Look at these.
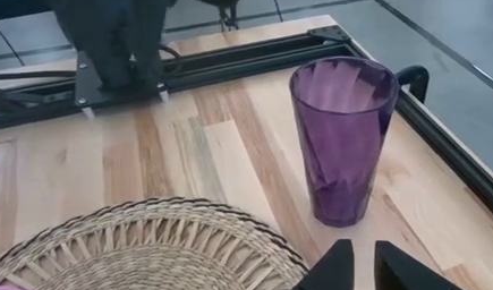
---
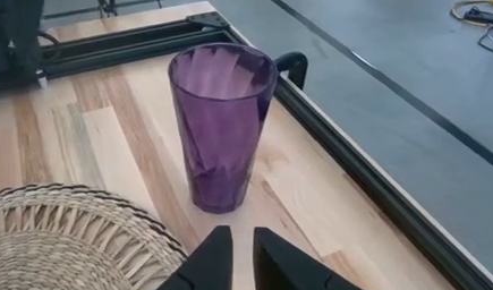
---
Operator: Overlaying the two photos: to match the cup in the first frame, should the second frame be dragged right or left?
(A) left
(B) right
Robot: B
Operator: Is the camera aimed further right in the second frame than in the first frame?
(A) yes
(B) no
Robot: A
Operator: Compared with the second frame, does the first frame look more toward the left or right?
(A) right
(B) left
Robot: B
